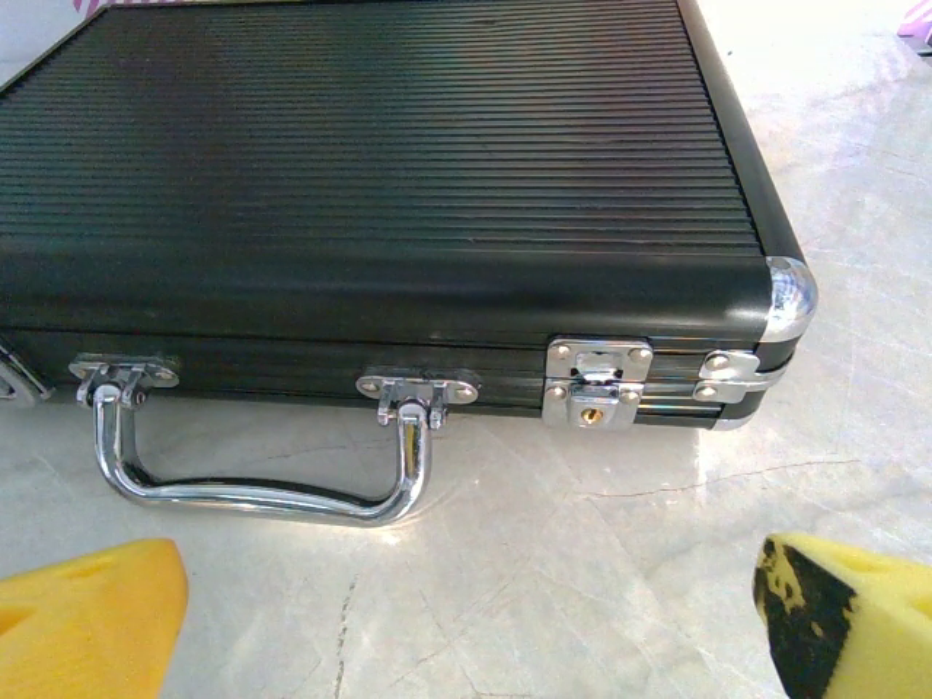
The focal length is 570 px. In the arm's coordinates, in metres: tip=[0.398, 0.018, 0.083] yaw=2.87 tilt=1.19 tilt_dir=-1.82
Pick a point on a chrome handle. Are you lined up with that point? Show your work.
Chrome handle: pixel (248, 495)
Going straight down, the gripper lands at: (481, 671)
Gap right in the picture ≈ -0.069 m
Gap up in the picture ≈ 0.046 m
Picture right, in the arm's axes = (cos(yaw), sin(yaw)) = (cos(2.87), sin(2.87)) = (-0.963, 0.268)
Picture up, in the arm's axes = (-sin(yaw), cos(yaw)) = (-0.268, -0.963)
Move = gap right · picture right + gap up · picture up = -0.069 · (-0.963, 0.268) + 0.046 · (-0.268, -0.963) = (0.054, -0.063) m
Target = tip + move = (0.398, 0.018) + (0.054, -0.063) = (0.452, -0.045) m
Length of the move = √(0.054² + (-0.063)²) = 0.083 m
Lined up (within 0.02 m)? 0.083 ≥ 0.02, so no
